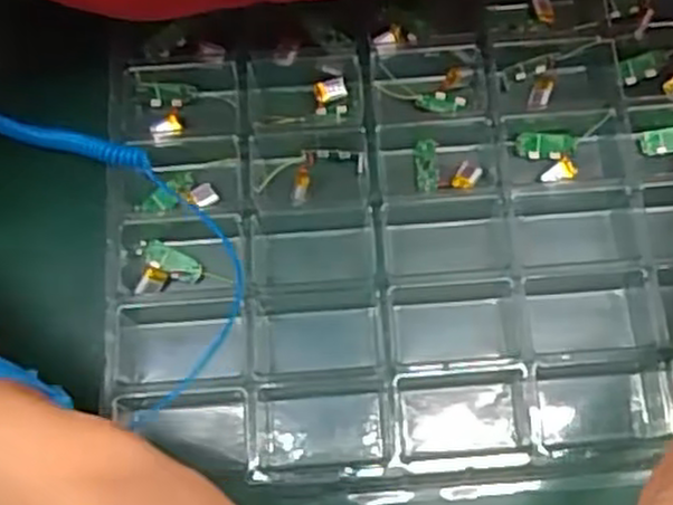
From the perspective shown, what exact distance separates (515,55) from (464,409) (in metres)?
0.171

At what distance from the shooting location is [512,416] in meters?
0.357

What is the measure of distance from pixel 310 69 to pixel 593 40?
0.445 ft

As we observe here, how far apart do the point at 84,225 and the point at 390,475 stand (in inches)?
7.02

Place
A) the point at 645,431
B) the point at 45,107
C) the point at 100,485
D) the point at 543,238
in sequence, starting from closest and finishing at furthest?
the point at 100,485 → the point at 645,431 → the point at 543,238 → the point at 45,107

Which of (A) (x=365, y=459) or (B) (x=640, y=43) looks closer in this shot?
(A) (x=365, y=459)

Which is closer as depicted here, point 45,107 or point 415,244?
point 415,244

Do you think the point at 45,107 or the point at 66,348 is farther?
the point at 45,107

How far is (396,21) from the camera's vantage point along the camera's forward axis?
40.6cm

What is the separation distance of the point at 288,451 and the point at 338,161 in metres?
0.134

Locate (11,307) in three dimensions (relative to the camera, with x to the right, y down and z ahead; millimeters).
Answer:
(-143, 24, 375)

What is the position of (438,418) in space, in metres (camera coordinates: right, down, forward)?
(0.044, 0.071, 0.360)

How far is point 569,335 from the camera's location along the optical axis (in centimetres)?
37.5

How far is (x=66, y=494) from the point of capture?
23.3 centimetres

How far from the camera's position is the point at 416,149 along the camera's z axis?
15.28 inches

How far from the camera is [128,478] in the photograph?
0.231 metres

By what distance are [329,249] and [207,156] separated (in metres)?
0.080

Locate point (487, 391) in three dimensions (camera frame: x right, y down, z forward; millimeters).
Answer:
(66, 60, 361)

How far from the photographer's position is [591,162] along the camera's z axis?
38.7 cm

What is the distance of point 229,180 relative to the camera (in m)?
0.397

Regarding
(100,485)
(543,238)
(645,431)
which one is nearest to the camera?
(100,485)

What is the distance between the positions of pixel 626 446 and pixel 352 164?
17.3cm

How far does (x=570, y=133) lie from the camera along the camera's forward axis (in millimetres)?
387
